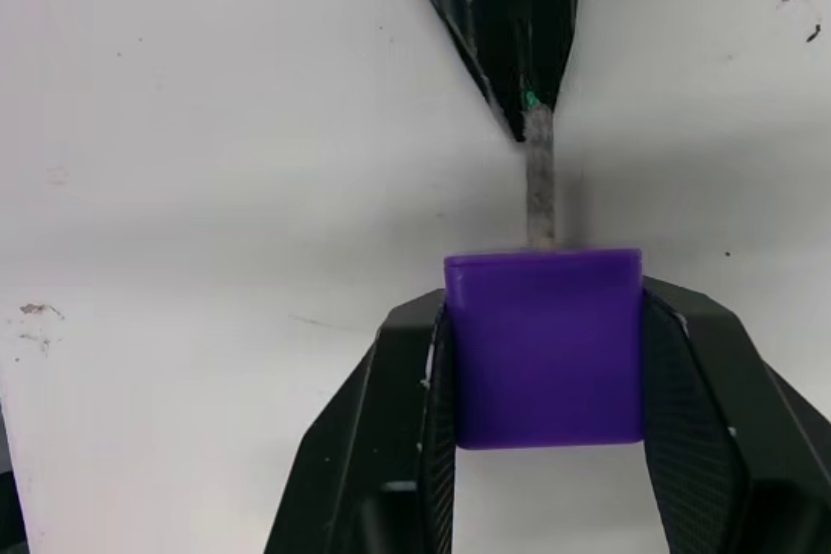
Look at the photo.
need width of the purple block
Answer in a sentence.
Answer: I'd put it at 2.6 cm.
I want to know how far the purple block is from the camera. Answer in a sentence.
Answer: I'd say 8.5 cm.
